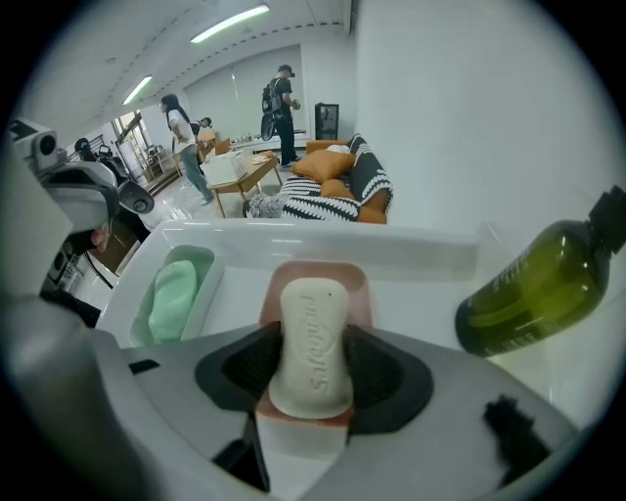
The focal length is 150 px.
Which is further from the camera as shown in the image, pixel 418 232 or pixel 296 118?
pixel 296 118

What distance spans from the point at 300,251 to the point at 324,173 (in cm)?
103.2

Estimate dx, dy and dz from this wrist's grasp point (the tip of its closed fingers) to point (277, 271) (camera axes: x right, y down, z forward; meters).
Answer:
(-0.027, -0.036, 0.022)

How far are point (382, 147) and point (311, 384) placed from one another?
91.9cm

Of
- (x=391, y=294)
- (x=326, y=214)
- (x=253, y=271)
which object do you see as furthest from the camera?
(x=326, y=214)

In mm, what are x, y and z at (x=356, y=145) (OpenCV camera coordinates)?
(384, -1006, 1182)

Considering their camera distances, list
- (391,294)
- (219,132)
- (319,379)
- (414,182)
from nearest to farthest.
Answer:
(319,379), (391,294), (414,182), (219,132)

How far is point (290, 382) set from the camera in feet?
0.242

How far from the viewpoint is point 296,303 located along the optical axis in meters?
0.098

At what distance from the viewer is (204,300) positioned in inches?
4.62

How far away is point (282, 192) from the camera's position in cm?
106.6

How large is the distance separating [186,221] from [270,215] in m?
0.456

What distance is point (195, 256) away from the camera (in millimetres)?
136

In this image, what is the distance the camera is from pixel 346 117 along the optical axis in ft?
7.180

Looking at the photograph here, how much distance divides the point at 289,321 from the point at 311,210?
53.3 cm

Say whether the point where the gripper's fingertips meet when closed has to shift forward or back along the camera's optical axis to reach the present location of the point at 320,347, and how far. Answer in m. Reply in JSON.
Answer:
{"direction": "back", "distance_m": 0.023}

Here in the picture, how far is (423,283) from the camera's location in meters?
0.124

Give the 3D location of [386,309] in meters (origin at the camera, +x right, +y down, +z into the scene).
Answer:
(0.061, 0.050, 0.114)

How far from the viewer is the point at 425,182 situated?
0.287 metres

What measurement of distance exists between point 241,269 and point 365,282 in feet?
0.410

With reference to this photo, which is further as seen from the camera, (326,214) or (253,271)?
(326,214)

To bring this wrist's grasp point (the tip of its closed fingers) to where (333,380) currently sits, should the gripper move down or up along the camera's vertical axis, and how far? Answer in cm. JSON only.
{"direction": "down", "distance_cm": 2.5}

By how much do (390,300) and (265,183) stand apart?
231.7 centimetres

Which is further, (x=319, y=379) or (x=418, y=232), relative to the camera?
(x=418, y=232)

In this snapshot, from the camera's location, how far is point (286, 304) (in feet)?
0.327

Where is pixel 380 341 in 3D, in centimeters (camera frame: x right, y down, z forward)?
(3.5, 4.7, 6.7)

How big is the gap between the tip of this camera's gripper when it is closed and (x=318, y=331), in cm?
2.0
